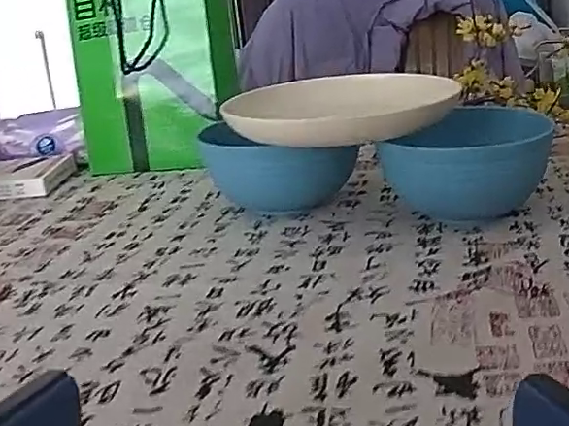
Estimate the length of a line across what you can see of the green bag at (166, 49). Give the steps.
Actual size ~ 18.4 cm
Edge pixels: (74, 61), (233, 41)
Size in the image = sqrt((233 - 74)**2 + (61 - 41)**2) = 160 px
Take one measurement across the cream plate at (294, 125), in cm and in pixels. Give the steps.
Actual size ~ 17.4 cm
Edge pixels: (225, 119), (457, 101)
Size in the image = sqrt((457 - 225)**2 + (119 - 101)**2) = 233 px
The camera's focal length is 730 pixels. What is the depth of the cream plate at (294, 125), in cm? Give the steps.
Distance = focal length * actual size / size in the image = 730 * 17.4 / 233 = 54.5 cm
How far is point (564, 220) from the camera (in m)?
0.506
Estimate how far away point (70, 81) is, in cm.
300.1
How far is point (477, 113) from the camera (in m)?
0.616
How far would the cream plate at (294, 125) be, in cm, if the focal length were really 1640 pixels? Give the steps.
Distance = focal length * actual size / size in the image = 1640 * 17.4 / 233 = 122.5 cm
